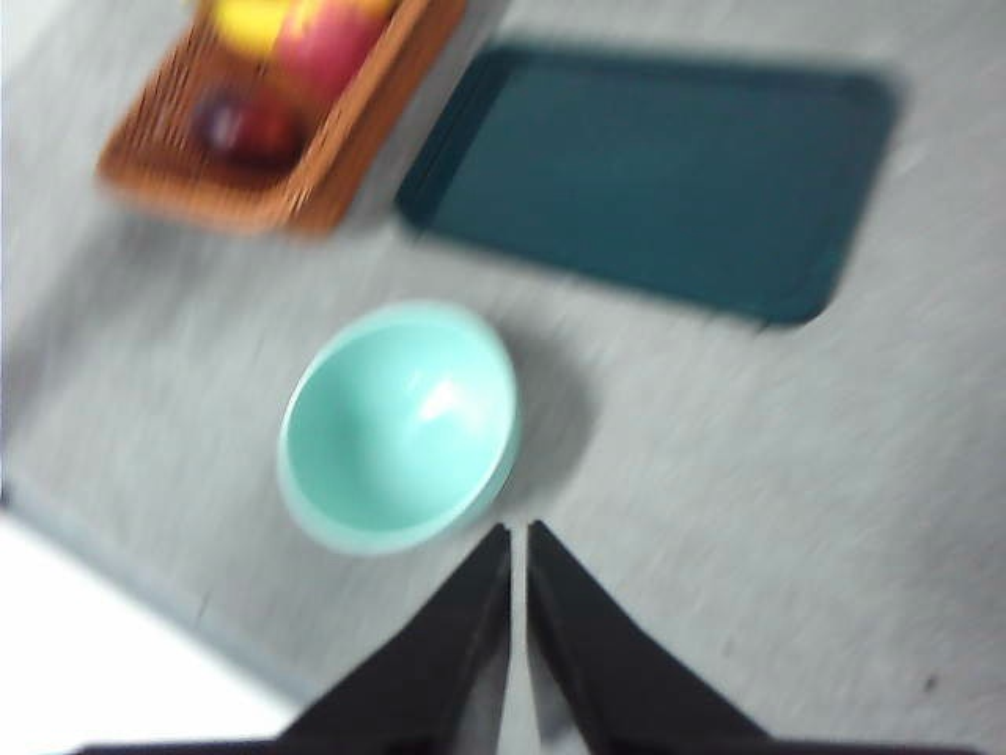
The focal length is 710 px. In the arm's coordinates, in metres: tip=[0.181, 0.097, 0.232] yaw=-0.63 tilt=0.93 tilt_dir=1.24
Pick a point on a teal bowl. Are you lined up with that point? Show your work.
Teal bowl: pixel (401, 427)
Where the gripper would land if lowered vertically: (696, 675)
Offset right in the picture ≈ -0.140 m
Offset up in the picture ≈ 0.128 m
Picture right, in the arm's axes = (cos(yaw), sin(yaw)) = (cos(-0.63), sin(-0.63)) = (0.808, -0.589)
Picture up, in the arm's axes = (-sin(yaw), cos(yaw)) = (0.589, 0.808)
Move = offset right · picture right + offset up · picture up = -0.140 · (0.808, -0.589) + 0.128 · (0.589, 0.808) = (-0.038, 0.186) m
New position = tip + move = (0.181, 0.097) + (-0.038, 0.186) = (0.143, 0.283) m
Length of the move = √((-0.038)² + 0.186²) = 0.190 m
Lined up (within 0.02 m)? 0.190 ≥ 0.02, so no
